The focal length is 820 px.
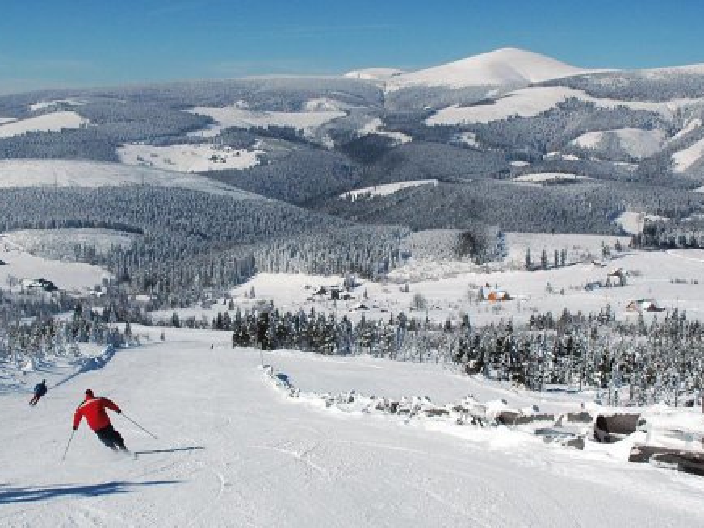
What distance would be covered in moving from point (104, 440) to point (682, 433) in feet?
43.6

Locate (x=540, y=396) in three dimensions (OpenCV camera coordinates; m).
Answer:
(12.95, 9.12, 56.45)

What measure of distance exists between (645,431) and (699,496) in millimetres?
2885

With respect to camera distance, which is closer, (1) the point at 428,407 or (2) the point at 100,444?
(2) the point at 100,444

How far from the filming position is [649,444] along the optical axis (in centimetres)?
1754

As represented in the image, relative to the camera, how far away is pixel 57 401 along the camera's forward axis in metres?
33.4

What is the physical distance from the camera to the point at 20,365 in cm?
4670

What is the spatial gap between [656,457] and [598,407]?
2681 mm

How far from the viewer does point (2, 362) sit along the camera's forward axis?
47691 millimetres

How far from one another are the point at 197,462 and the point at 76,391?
22297 millimetres

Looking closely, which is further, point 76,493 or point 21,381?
point 21,381

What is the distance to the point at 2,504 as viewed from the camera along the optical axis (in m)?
14.4

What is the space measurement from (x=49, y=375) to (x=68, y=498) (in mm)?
33929

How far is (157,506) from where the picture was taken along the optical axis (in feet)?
47.2

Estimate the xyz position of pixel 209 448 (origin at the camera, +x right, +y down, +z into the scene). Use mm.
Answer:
(-3522, 4545, 20363)

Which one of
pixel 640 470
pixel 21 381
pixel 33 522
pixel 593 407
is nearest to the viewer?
pixel 33 522

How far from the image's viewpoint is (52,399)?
112 feet

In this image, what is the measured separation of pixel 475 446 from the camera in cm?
2024

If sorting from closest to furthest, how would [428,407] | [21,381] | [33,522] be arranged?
[33,522] < [428,407] < [21,381]

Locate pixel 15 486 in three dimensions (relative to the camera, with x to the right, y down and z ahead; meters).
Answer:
(-6.44, 4.27, 15.84)

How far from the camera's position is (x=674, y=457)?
17.0m

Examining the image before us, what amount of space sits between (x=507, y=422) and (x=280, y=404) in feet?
39.0

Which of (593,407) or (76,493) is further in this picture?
(593,407)
